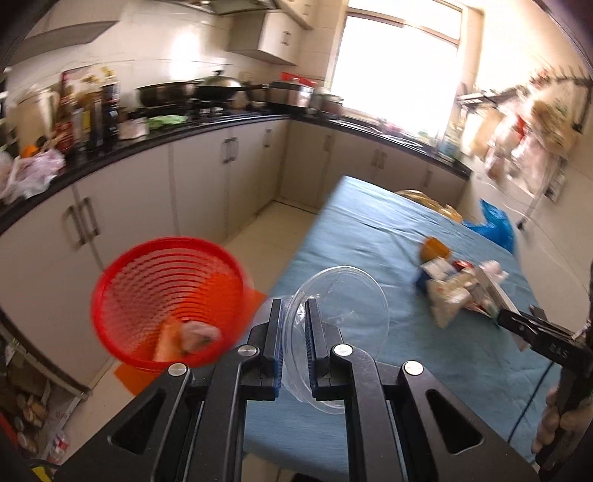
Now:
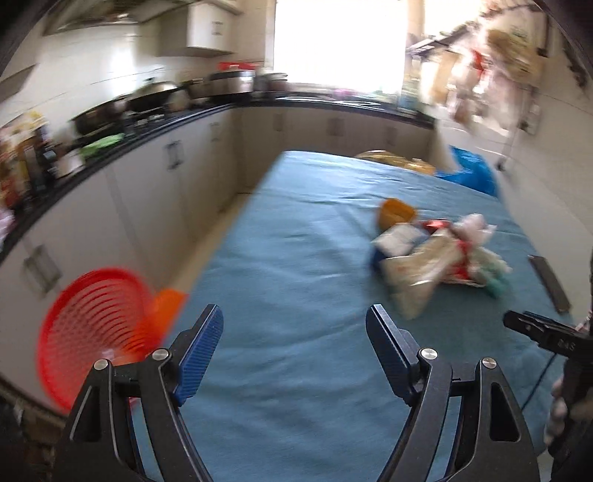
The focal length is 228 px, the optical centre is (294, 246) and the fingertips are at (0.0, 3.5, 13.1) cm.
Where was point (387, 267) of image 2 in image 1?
[430, 286]
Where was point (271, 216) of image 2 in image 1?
[340, 230]
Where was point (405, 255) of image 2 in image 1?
[442, 280]
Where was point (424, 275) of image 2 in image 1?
[454, 297]
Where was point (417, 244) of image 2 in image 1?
[450, 275]
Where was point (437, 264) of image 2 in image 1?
[463, 291]
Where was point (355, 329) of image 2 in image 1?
[405, 326]
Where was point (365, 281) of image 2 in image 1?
[412, 295]
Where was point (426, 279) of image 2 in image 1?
[455, 299]
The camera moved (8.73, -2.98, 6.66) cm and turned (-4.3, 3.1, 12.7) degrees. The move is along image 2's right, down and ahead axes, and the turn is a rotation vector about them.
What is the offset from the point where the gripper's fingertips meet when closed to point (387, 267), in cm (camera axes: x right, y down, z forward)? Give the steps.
In image 1: (430, 286)
Lens distortion: too large to triangulate
Estimated depth ≈ 24.2 cm
Right of the camera ≈ 10.4 cm
Down from the camera ≈ 2.3 cm
Offset = (right, down, depth) - fingertips = (10.4, 2.3, 24.2) - (0.0, 3.5, 13.1) = (10.4, -1.2, 11.1) cm
Between the fingers? no
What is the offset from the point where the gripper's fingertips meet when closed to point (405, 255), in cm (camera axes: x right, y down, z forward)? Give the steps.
In image 1: (442, 280)
Lens distortion: significant, but it mostly cancels in the depth
Corrected for the turn = (442, 280) rotated by (4.3, -3.1, -12.7) degrees = (427, 231)
Disparity in y = 231 - 255 = -24 px
Pixels from centre = 231 - 246 = -15 px
Depth = (focal length · move down - pixels from centre · move ahead) / disparity = (228 · (-2.98) - (-15) · 6.66) / (-24) = (-679.44 - (-99.9)) / (-24) = -579.54 / (-24) = 24.1 cm
Right of the camera ≈ 12.7 cm
Down from the camera ≈ 1.0 cm
Offset = (right, down, depth) - fingertips = (12.7, 1.0, 24.1) - (0.0, 3.5, 13.1) = (12.7, -2.5, 11.0) cm
Between the fingers? no
